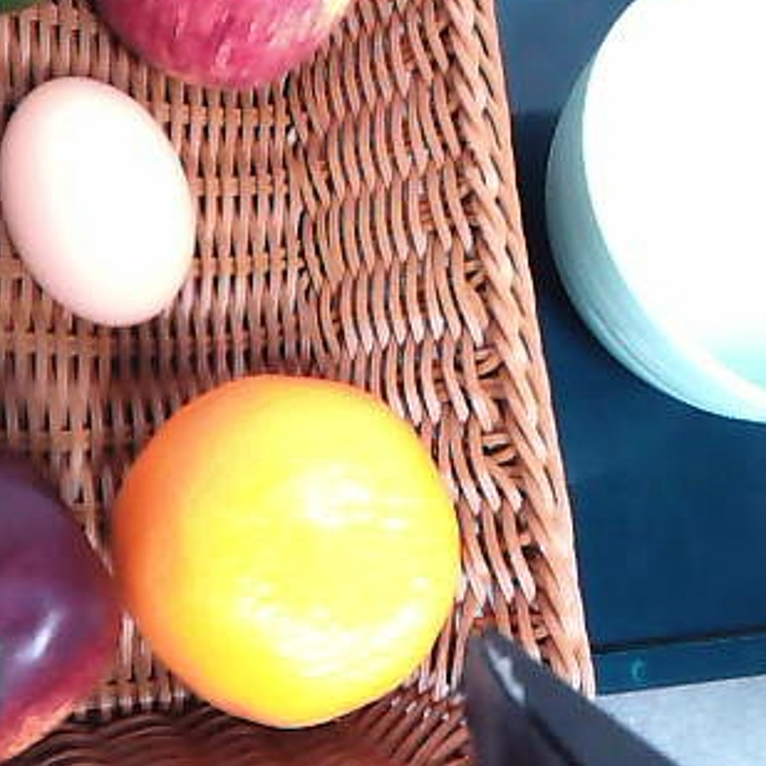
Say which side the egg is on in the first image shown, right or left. left
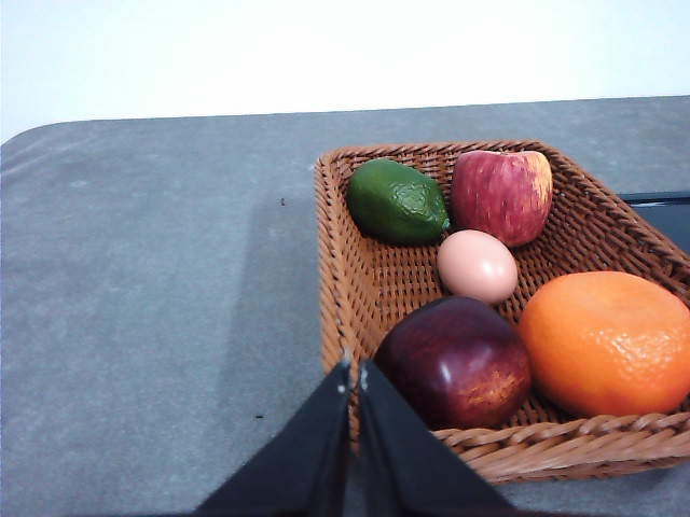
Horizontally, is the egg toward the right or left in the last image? right
